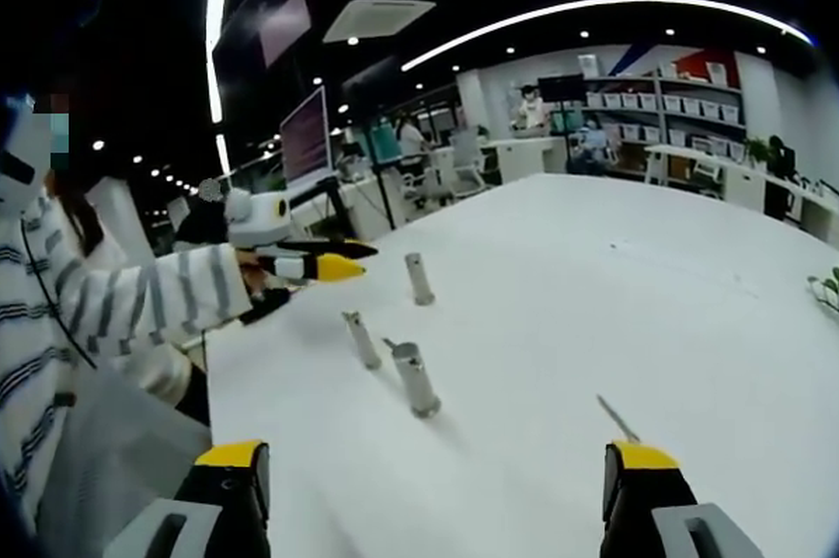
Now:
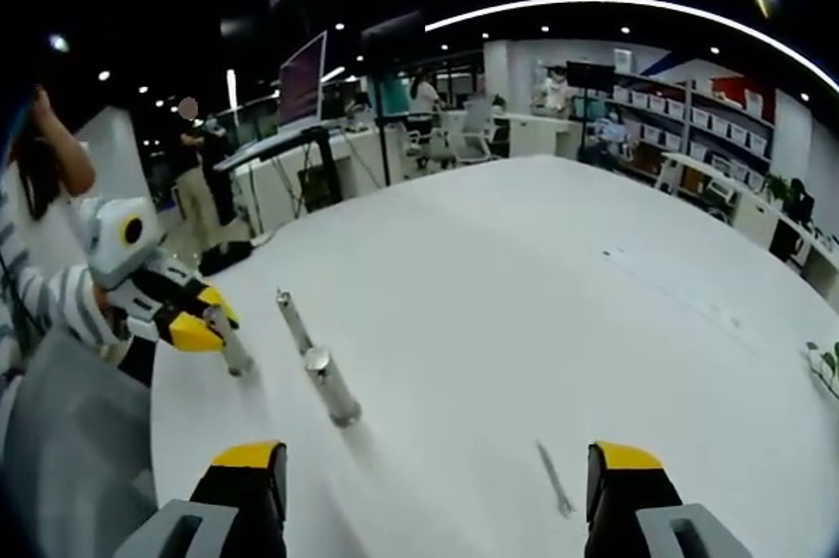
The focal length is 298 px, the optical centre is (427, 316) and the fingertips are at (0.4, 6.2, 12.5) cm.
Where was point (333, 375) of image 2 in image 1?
[421, 366]
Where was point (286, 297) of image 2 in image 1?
[356, 315]
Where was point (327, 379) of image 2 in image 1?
[419, 368]
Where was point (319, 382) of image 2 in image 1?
[411, 370]
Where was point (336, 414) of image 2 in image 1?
[418, 407]
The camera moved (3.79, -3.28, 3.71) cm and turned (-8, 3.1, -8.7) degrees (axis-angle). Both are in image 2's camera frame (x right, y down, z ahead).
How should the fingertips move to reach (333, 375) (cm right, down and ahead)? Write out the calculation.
Same point in image 1: (421, 366)
Lens distortion: small
Without the rotation = (421, 366) rotated by (8, -3.1, 8.7) degrees = (401, 321)
Parallax in x = 401 - 333 = 68 px
Pixels from centre = 401 - 427 = -26 px
Depth = (focal length * move right - pixels from centre * move ahead) / parallax = (298 * 3.79 - (-26) * 3.71) / 68 = (1129.42 - (-96.46)) / 68 = 1225.88 / 68 = 18.0 cm
Right of the camera ≈ -6.0 cm
Down from the camera ≈ 3.7 cm
Offset = (right, down, depth) - fingertips = (-6.0, 3.7, 18.0) - (0.4, 6.2, 12.5) = (-6.4, -2.5, 5.5) cm
If I closed now, would that point be between the fingertips? no
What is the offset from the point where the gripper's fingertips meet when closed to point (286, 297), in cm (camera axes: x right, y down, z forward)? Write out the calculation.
Same point in image 1: (356, 315)
Lens distortion: too large to triangulate
Depth ≈ 22.3 cm
Right of the camera ≈ -11.5 cm
Down from the camera ≈ -1.5 cm
Offset = (right, down, depth) - fingertips = (-11.5, -1.5, 22.3) - (0.4, 6.2, 12.5) = (-11.9, -7.7, 9.8) cm
If I closed now, would that point be between the fingertips? no
